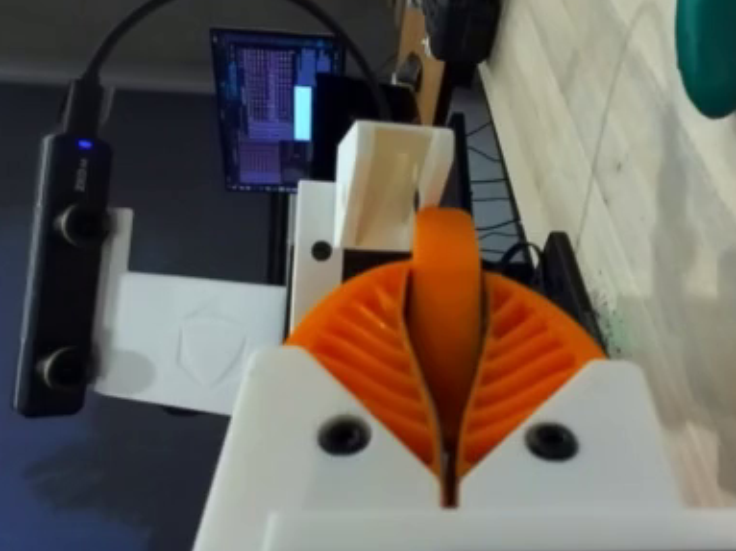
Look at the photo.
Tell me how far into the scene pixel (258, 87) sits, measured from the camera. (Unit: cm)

157cm.

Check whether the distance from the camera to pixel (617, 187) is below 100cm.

Yes.

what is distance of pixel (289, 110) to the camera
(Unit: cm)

162cm.

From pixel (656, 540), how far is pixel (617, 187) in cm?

35cm.

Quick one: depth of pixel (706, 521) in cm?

11cm.

